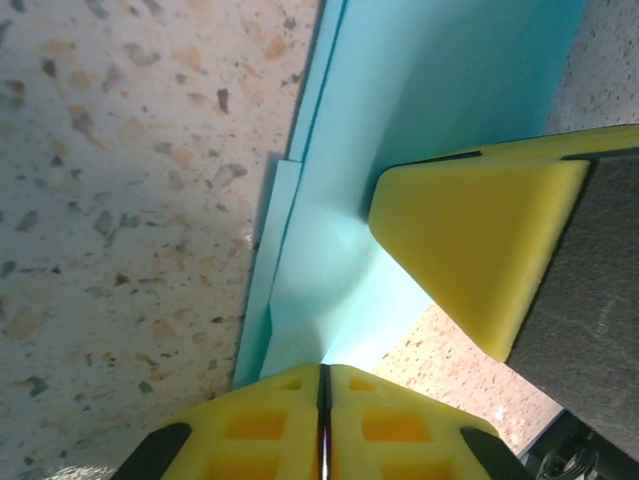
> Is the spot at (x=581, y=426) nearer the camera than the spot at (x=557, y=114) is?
No
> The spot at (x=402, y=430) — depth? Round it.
0.07 meters
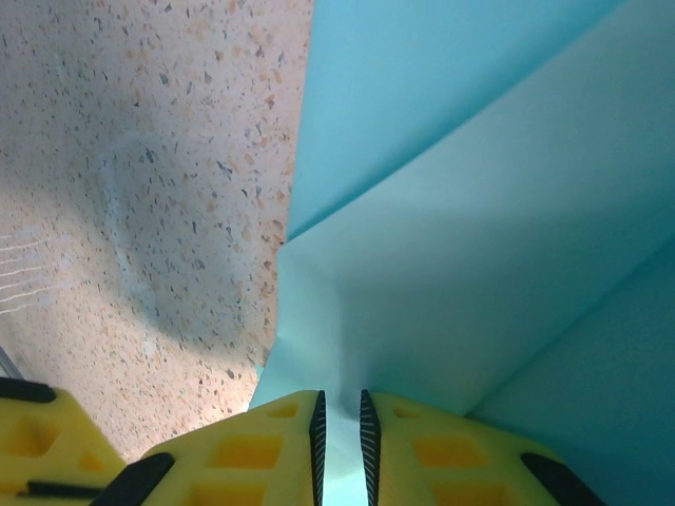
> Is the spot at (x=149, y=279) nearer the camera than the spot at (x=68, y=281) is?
Yes
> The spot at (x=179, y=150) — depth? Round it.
0.12 meters
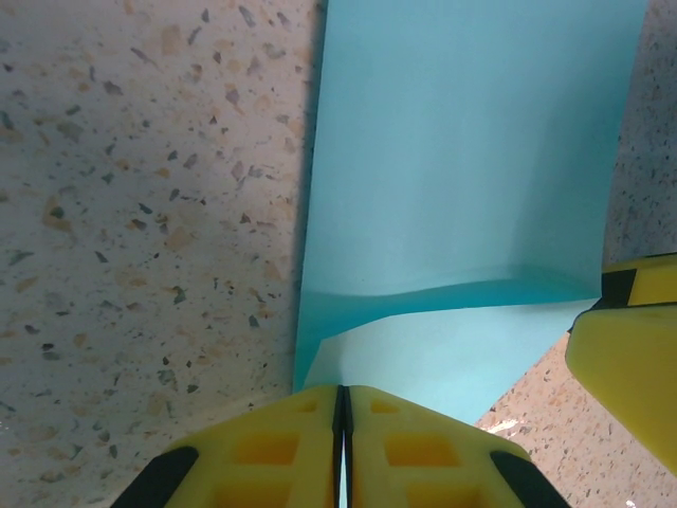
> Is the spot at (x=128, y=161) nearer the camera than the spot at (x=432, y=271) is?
Yes
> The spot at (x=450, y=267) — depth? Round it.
0.11 meters
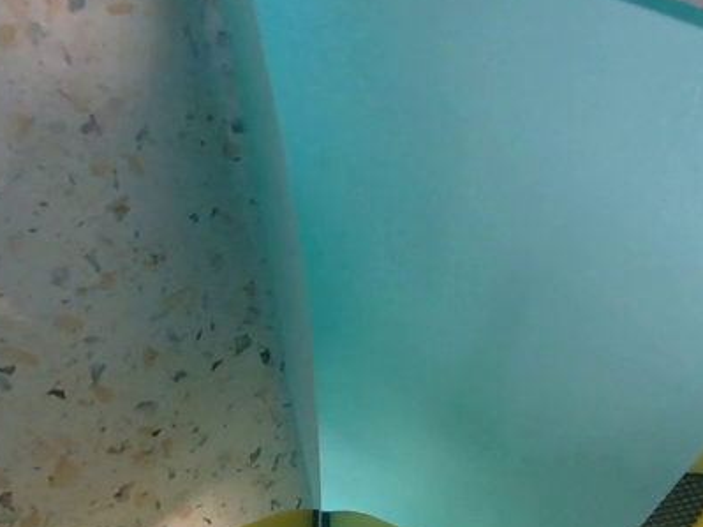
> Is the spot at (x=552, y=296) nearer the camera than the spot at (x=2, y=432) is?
No
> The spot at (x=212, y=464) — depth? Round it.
0.10 meters
